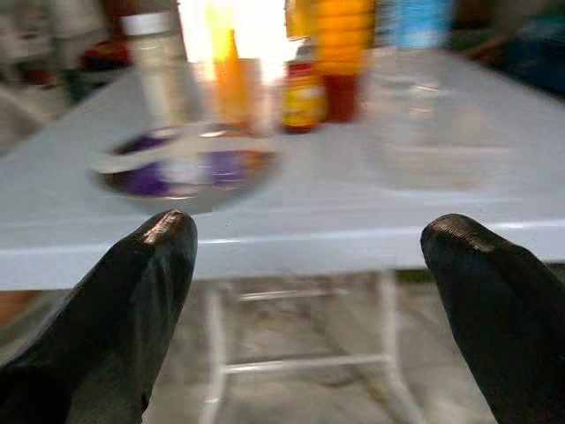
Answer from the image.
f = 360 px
How far into the scene is the small red-labelled bottle at (x=303, y=95), counting from the camera (inches)? Format: JSON
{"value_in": 14.9}
Point (x=350, y=252) is how far from the camera (inches)? Format: JSON
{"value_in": 9.9}
What's the distance between the small red-labelled bottle at (x=303, y=95) and point (x=350, y=252) (inches)? Format: JSON
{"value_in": 7.8}
Can you tell me whether point (x=418, y=366) or point (x=496, y=337) is closer to the camera? Format: JSON
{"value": "point (x=496, y=337)"}
I'm checking: point (x=4, y=241) further than 20 inches from the camera? Format: JSON
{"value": false}
Point (x=83, y=292) closer than 2 inches to the lens? Format: JSON
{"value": false}
which one closer to camera, point (x=241, y=154) or point (x=460, y=299)? Format: JSON
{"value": "point (x=460, y=299)"}
How far does point (x=83, y=292) sit from point (x=241, y=154) (inches)? Format: JSON
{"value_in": 10.5}
